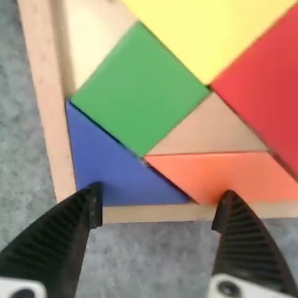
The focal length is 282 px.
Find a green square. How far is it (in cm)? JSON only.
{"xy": [138, 88], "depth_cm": 10.1}
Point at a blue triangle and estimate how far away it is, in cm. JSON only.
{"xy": [111, 169], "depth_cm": 11.8}
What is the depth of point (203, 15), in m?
0.09
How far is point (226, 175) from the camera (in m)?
0.12
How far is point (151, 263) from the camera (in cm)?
15.2
